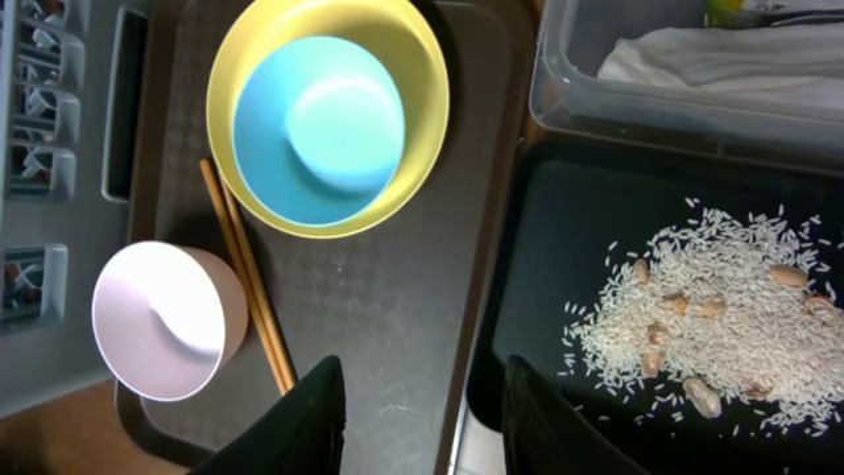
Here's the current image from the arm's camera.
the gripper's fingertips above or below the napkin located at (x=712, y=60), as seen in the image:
below
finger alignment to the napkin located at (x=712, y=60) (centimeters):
right 16.7 / up 6.2
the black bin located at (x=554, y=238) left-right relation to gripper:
right
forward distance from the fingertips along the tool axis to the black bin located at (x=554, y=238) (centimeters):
19.1
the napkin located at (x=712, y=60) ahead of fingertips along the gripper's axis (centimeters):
19.1
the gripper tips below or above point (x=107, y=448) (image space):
above
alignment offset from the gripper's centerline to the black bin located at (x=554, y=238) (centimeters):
right 9.1 / down 5.0
